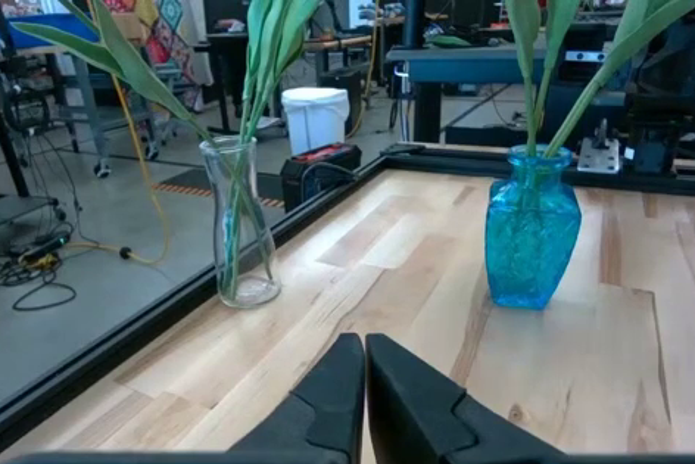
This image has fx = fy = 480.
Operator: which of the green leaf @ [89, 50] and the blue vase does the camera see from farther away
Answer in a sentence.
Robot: The blue vase lies farther out.
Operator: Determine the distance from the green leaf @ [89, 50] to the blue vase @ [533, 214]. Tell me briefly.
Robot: About 12.7 in apart.
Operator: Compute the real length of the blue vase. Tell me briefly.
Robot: Somewhere around 4.8 in.
